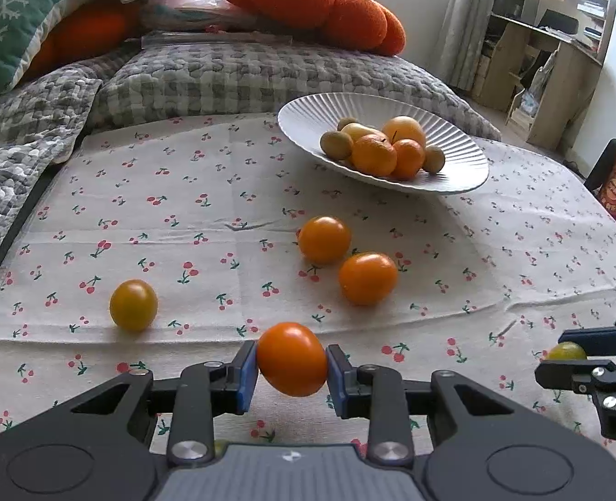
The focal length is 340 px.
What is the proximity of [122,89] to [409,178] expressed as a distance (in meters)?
0.343

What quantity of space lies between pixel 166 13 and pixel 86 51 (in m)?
0.165

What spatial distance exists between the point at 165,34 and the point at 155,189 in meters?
0.347

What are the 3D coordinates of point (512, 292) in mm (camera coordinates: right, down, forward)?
(166, 31, 239)

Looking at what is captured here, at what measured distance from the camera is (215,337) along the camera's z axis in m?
0.185

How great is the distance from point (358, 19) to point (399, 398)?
55.6 centimetres

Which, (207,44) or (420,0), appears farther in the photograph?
(420,0)

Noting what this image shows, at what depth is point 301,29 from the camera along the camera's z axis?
1.558 feet

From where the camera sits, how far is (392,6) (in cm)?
188.2

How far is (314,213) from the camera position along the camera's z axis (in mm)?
276

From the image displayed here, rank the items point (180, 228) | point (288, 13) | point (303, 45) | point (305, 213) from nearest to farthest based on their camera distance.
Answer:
point (180, 228), point (305, 213), point (288, 13), point (303, 45)

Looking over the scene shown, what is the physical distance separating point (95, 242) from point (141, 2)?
1.805ft

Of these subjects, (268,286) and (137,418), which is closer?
(137,418)

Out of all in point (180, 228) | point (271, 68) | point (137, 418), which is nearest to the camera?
point (137, 418)

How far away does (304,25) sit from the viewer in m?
0.454

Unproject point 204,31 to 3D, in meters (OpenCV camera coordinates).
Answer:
(-0.183, -0.405, 0.514)

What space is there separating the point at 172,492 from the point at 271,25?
63.7 centimetres

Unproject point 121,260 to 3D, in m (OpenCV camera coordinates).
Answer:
(-0.131, 0.006, 0.216)

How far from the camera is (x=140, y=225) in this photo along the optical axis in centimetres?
24.4

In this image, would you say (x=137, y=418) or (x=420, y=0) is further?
(x=420, y=0)

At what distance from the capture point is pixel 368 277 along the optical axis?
8.03 inches

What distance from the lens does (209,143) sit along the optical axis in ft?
1.114

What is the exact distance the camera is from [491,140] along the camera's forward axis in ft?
1.553
